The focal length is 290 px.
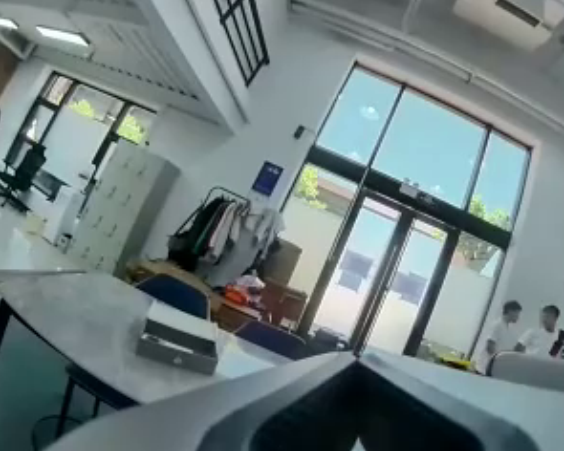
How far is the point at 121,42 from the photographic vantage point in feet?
10.771

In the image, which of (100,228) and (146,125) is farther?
(146,125)

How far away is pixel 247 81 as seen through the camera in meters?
4.004

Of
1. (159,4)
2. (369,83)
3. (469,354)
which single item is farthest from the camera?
(369,83)

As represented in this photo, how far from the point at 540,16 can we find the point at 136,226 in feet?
17.990

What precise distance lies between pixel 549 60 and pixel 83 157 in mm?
7876

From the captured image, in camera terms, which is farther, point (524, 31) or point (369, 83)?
point (369, 83)

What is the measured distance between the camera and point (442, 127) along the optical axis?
392.0 cm

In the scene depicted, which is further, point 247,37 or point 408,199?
point 408,199

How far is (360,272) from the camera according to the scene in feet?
12.715

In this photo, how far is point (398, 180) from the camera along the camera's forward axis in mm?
3891

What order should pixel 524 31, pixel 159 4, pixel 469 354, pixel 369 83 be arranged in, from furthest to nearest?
pixel 369 83 → pixel 469 354 → pixel 524 31 → pixel 159 4

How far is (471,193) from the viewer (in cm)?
371.6

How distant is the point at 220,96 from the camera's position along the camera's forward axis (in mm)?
3260

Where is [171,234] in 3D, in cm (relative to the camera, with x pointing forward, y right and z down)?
(399.3, -152.5, 12.3)

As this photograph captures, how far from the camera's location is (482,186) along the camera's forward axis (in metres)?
3.729

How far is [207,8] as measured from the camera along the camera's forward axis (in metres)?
2.162

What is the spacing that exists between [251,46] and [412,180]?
2.982 meters

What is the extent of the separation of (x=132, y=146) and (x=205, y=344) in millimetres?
3630

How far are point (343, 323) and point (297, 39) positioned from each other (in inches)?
174.85

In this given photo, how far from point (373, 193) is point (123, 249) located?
3409mm

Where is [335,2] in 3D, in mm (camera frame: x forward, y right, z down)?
(3907, 708, -3639)

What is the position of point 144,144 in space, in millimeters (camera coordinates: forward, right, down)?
(4248, -2113, -1192)
